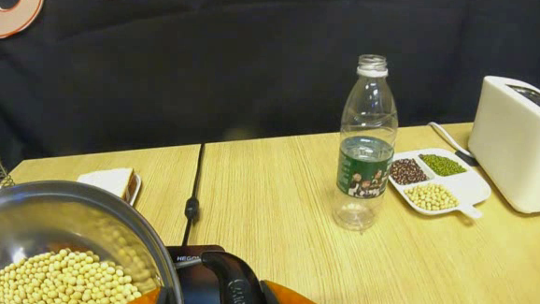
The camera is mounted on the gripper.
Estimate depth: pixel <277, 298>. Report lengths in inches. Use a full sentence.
From the lens, pixel <277, 298> is about 4.6 in away.
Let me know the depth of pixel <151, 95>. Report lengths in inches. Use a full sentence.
The distance between the lens and pixel <151, 95> is 22.7 in.
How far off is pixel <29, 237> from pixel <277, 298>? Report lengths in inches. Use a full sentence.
The estimated distance from pixel <29, 237> to pixel <277, 298> is 8.3 in.
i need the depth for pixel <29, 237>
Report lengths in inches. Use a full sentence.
The distance between the camera and pixel <29, 237> comes out to 7.0 in.
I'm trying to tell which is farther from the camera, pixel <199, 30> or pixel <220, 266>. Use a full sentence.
Between pixel <199, 30> and pixel <220, 266>, the greater distance from the camera belongs to pixel <199, 30>.
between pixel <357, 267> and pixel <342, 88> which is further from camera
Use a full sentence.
From the camera's viewpoint, the farther of pixel <357, 267> and pixel <342, 88> is pixel <342, 88>.
